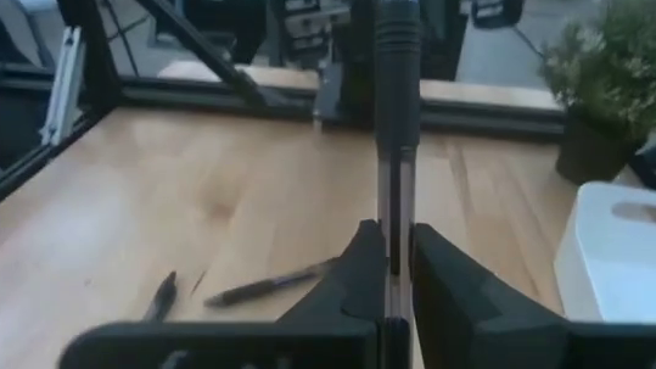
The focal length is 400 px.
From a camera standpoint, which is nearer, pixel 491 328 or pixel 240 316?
pixel 491 328

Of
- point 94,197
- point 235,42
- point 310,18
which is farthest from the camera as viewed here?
point 235,42

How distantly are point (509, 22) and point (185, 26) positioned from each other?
37.9 centimetres

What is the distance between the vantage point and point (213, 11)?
6.186ft

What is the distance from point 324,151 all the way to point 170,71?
30.2cm

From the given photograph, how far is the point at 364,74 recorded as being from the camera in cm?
51.0

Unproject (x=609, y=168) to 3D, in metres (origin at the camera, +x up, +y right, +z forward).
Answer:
(0.017, 0.307, 0.410)

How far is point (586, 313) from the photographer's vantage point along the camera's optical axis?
264mm

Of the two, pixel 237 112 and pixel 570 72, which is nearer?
pixel 570 72

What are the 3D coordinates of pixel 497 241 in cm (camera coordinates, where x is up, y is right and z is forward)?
(-5.5, 16.3, 37.1)

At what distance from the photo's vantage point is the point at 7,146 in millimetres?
473

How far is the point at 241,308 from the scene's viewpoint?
0.310 m

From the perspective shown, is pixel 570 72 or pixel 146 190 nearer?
pixel 570 72

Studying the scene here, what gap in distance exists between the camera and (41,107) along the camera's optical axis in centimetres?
55.0

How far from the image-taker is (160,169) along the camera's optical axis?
45.3 cm

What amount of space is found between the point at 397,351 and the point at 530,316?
3.8 centimetres

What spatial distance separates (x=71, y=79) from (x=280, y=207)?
331mm

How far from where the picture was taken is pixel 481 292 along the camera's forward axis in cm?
6.7

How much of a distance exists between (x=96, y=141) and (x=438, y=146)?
0.425 metres

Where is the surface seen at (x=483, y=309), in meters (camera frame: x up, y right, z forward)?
(-0.020, 0.025, 0.062)

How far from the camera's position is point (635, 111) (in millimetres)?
333

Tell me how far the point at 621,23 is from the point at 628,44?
2.1cm

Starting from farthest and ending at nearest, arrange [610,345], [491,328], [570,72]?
[570,72] → [491,328] → [610,345]
